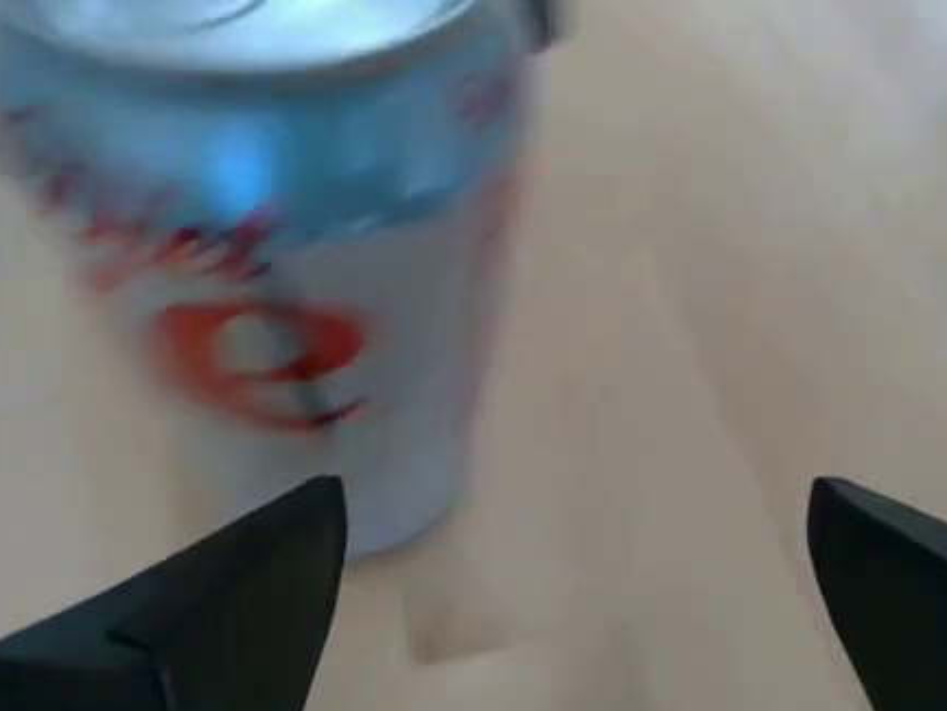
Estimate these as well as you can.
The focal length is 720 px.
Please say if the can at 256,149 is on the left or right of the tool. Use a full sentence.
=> From the hand's current position, the can at 256,149 is to the left.
